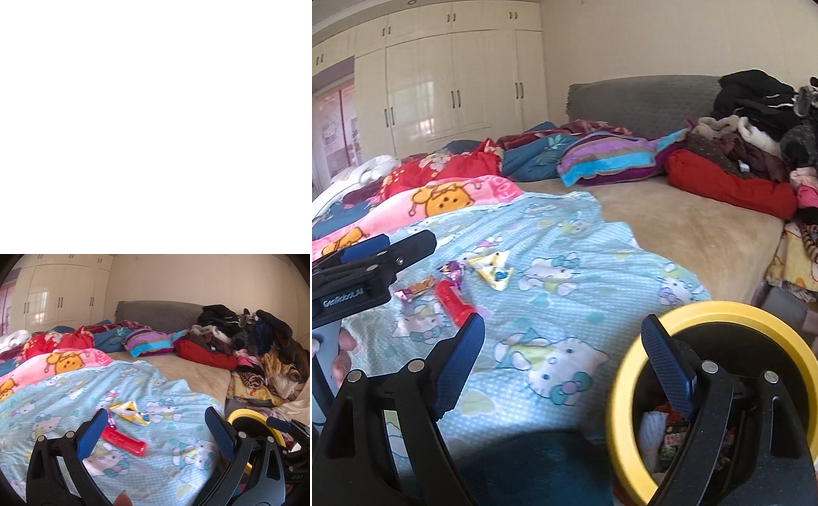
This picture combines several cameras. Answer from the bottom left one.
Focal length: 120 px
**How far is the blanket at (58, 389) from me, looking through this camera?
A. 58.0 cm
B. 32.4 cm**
B

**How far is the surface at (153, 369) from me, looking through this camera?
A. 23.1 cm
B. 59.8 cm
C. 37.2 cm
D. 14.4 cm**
B

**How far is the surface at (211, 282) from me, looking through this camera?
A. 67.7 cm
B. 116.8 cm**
B

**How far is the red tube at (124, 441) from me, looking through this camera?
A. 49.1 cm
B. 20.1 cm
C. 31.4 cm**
B

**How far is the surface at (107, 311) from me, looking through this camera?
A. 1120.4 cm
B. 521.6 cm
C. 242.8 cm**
C

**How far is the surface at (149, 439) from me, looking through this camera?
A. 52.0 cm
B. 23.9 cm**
B

